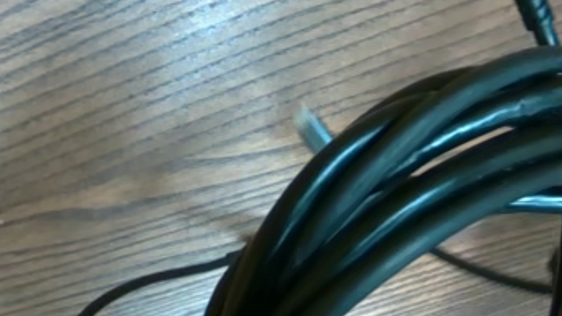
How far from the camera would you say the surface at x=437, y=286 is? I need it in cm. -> 28.9 centimeters
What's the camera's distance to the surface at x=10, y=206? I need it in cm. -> 22.5 centimeters
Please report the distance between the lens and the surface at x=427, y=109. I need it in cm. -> 7.7 centimeters
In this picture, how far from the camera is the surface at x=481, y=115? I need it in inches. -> 3.1 inches
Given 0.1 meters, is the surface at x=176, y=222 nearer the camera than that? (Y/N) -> N
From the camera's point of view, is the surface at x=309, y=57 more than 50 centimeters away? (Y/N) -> N
